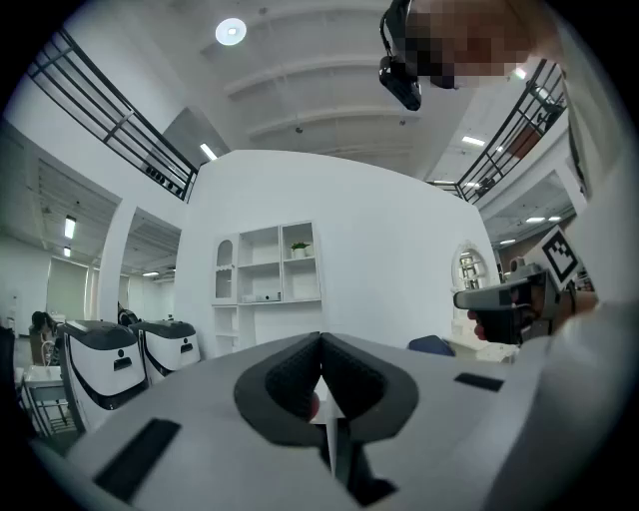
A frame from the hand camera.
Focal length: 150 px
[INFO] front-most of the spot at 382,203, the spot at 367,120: The spot at 382,203
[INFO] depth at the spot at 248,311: 1.25 meters
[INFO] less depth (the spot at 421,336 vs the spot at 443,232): The spot at 421,336
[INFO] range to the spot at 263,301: 1.10 meters
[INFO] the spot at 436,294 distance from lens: 1.14 meters
